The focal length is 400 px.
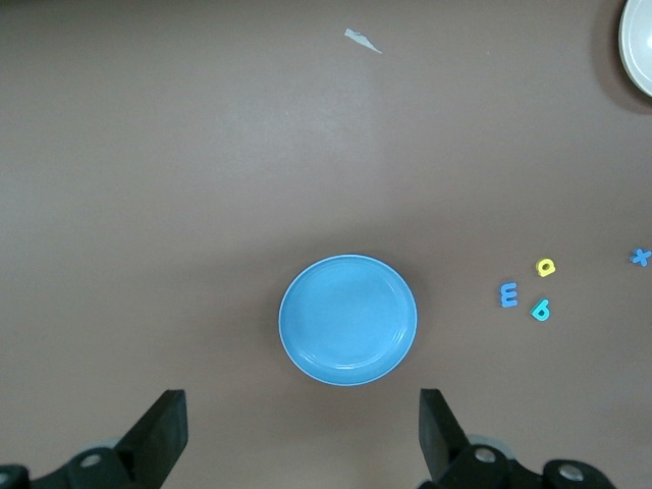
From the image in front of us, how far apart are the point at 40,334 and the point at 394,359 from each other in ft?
1.69

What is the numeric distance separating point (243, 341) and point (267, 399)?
101mm

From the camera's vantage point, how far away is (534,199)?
22.41 inches

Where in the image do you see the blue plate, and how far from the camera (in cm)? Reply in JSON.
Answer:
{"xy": [346, 320], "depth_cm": 58.0}

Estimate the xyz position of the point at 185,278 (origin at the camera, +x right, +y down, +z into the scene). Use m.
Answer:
(-0.205, 0.042, 0.563)

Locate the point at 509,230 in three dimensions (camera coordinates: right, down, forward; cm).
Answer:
(26.5, -2.7, 57.6)

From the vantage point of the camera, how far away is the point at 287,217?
1.822 feet

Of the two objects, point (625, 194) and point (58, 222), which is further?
point (625, 194)

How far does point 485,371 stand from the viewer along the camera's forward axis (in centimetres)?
61.4

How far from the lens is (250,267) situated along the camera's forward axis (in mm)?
565

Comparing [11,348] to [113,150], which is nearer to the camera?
[113,150]

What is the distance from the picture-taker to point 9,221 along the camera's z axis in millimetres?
536

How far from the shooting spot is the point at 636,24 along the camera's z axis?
0.53 meters

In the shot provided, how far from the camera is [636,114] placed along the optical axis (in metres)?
0.56

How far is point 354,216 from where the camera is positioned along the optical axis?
0.56 m

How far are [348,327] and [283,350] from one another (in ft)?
0.34

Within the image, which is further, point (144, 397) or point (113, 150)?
point (144, 397)

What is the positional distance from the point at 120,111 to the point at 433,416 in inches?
21.69
